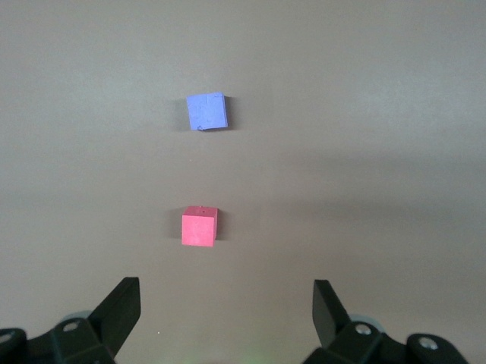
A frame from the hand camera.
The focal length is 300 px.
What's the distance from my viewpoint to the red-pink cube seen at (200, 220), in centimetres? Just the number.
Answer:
54.5
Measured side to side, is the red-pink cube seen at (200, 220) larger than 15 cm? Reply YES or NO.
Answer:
NO
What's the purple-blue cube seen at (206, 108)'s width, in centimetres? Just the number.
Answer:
6.3
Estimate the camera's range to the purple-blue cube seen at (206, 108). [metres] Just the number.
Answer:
0.504
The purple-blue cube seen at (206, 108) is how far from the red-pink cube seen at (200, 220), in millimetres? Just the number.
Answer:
202
